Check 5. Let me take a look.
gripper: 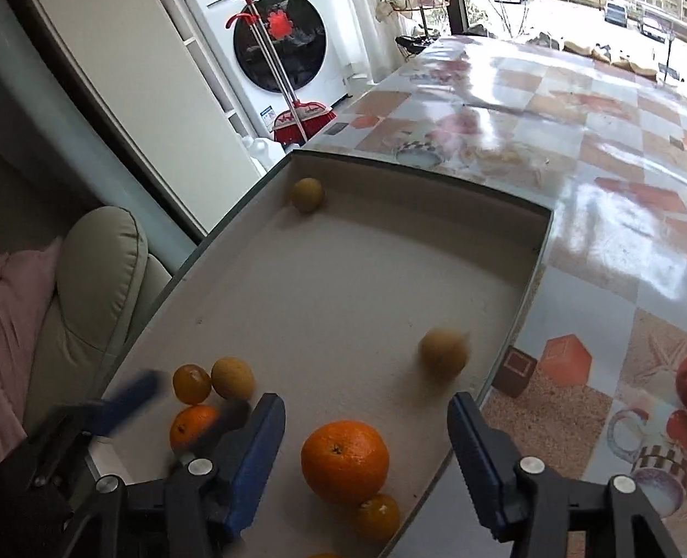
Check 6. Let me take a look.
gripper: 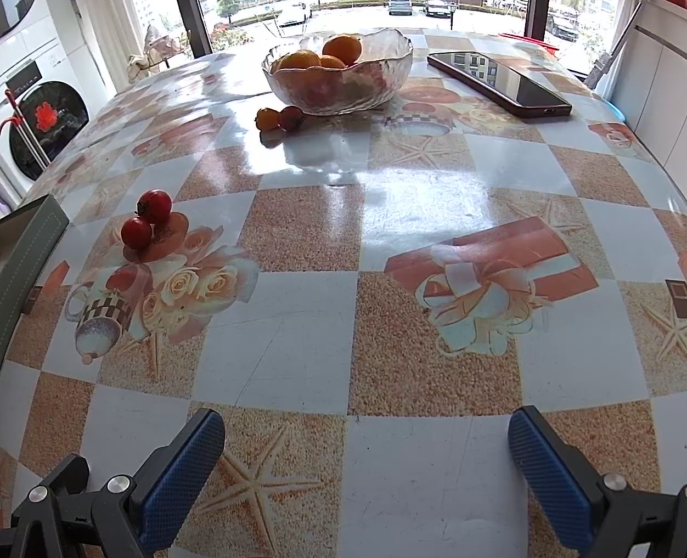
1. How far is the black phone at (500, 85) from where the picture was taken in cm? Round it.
26
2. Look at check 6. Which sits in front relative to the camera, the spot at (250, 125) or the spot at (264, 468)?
spot at (264, 468)
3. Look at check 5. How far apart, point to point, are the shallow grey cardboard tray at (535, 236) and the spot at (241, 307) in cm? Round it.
20
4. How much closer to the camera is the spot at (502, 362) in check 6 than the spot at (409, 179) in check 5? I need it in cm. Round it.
10
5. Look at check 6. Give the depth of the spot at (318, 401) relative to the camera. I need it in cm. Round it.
12
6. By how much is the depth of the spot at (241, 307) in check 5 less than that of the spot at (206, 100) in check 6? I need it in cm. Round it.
10
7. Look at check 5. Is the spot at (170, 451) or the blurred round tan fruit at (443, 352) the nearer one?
blurred round tan fruit at (443, 352)
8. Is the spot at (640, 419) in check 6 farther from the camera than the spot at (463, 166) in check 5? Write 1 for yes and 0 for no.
0
